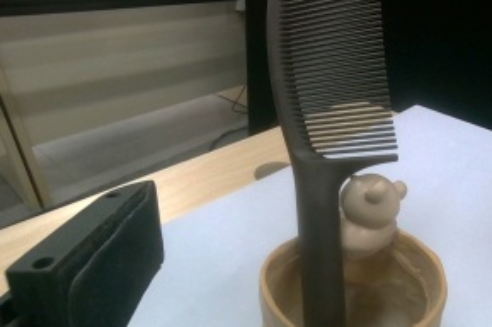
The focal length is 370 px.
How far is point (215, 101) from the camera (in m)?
2.104
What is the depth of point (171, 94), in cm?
144.8
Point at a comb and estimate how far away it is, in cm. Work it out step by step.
Location: (326, 57)
Edge pixels: (292, 160), (394, 150)
Size in the image = sqrt((394 - 292)^2 + (160 - 150)^2) = 102 px
True size: about 4.2 cm
Distance = focal length * true size / size in the image = 370 * 4.2 / 102 = 15.2 cm
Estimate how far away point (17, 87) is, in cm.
108.1
